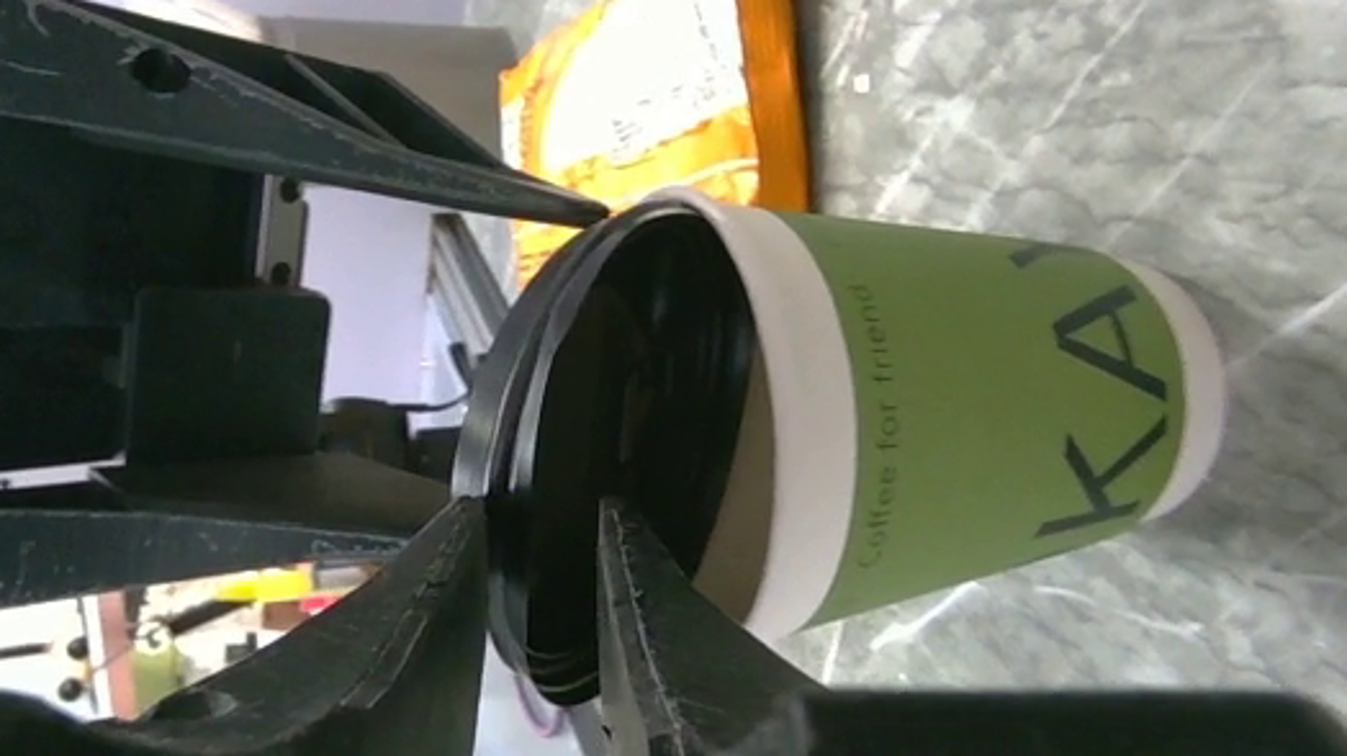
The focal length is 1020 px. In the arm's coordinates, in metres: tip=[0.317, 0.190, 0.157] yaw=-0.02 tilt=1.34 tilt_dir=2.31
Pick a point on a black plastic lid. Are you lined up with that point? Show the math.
Black plastic lid: at (615, 371)
Where the gripper would land, going straight down: (713, 503)
Gap right in the picture ~ -0.008 m
Gap up in the picture ~ 0.021 m
Picture right, in the arm's axes = (cos(yaw), sin(yaw)) = (cos(-0.02), sin(-0.02)) = (1.000, -0.020)
Picture up, in the arm's axes = (-sin(yaw), cos(yaw)) = (0.020, 1.000)
Move = gap right * picture right + gap up * picture up = -0.008 * (1.000, -0.020) + 0.021 * (0.020, 1.000) = (-0.008, 0.021) m
Goal = tip + move = (0.317, 0.190) + (-0.008, 0.021) = (0.309, 0.211) m
Distance to move = sqrt((-0.008)**2 + 0.021**2) = 0.022 m
Lined up (within 0.02 m)? 0.022 >= 0.02, so no
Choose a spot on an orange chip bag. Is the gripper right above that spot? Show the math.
Orange chip bag: at (672, 86)
Where the gripper would land, going straight down: (713, 503)
Gap right in the picture ~ -0.204 m
Gap up in the picture ~ 0.108 m
Picture right, in the arm's axes = (cos(yaw), sin(yaw)) = (cos(-0.02), sin(-0.02)) = (1.000, -0.020)
Picture up, in the arm's axes = (-sin(yaw), cos(yaw)) = (0.020, 1.000)
Move = gap right * picture right + gap up * picture up = -0.204 * (1.000, -0.020) + 0.108 * (0.020, 1.000) = (-0.202, 0.112) m
Goal = tip + move = (0.317, 0.190) + (-0.202, 0.112) = (0.115, 0.302) m
Distance to move = sqrt((-0.202)**2 + 0.112**2) = 0.231 m
Lined up (within 0.02 m)? 0.231 >= 0.02, so no
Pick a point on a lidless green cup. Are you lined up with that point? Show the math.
Lidless green cup: at (975, 407)
Where the gripper would land, going straight down: (713, 503)
Gap right in the picture ~ 0.011 m
Gap up in the picture ~ 0.015 m
Picture right, in the arm's axes = (cos(yaw), sin(yaw)) = (cos(-0.02), sin(-0.02)) = (1.000, -0.020)
Picture up, in the arm's axes = (-sin(yaw), cos(yaw)) = (0.020, 1.000)
Move = gap right * picture right + gap up * picture up = 0.011 * (1.000, -0.020) + 0.015 * (0.020, 1.000) = (0.011, 0.015) m
Goal = tip + move = (0.317, 0.190) + (0.011, 0.015) = (0.328, 0.205) m
Distance to move = sqrt(0.011**2 + 0.015**2) = 0.019 m
Lined up (within 0.02 m)? 0.019 < 0.02, so yes
